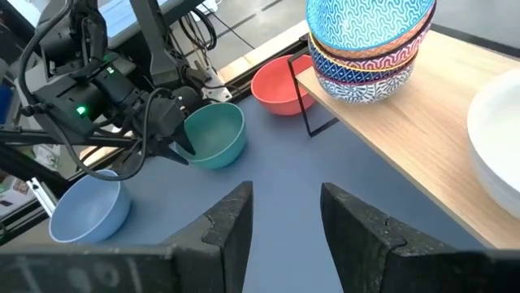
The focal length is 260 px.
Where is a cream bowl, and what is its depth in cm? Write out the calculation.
Location: (493, 113)
Opposite edges: (493, 80), (493, 198)
Span in the image = 198 − 80 = 118 px
Actual span ≈ 9.9 cm
Depth = focal length × actual span ÷ span in the image = 260 × 9.9 ÷ 118 = 21.8 cm
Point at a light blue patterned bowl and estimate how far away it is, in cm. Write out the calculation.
Location: (353, 24)
Opposite edges: (309, 25), (414, 25)
Span in the image = 414 − 309 = 105 px
Actual span ≈ 9.9 cm
Depth = focal length × actual span ÷ span in the image = 260 × 9.9 ÷ 105 = 24.5 cm
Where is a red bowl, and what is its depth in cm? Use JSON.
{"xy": [273, 89], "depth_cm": 60.4}
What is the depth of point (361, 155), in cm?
48.2
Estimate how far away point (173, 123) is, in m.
0.412
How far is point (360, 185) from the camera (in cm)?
44.5
